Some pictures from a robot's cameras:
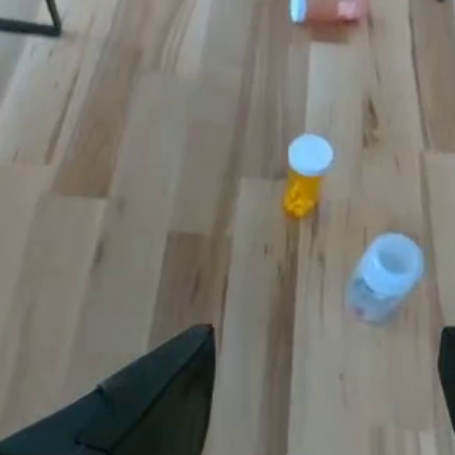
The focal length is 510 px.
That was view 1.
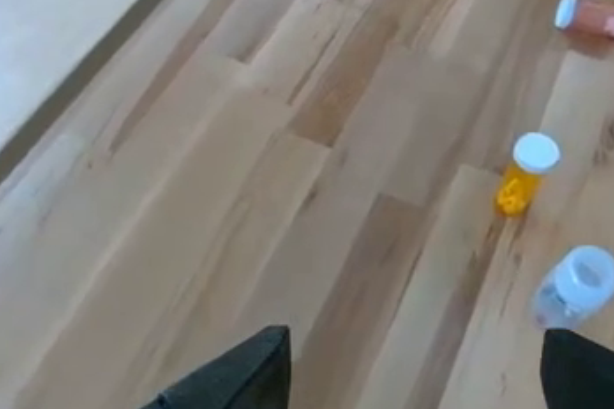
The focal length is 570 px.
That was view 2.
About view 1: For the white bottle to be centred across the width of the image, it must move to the left.
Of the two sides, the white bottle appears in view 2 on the right.
